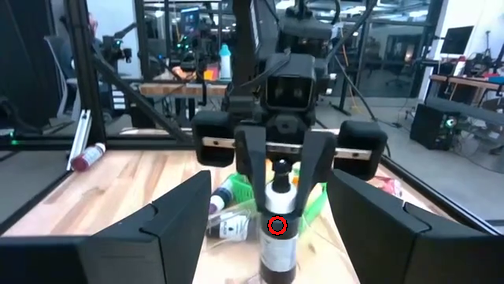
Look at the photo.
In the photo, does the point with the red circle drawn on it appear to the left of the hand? Nope
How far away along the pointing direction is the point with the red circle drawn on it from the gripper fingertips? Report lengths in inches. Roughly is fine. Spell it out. Three inches
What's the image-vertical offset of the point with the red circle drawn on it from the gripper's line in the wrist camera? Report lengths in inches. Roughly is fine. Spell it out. Down three inches
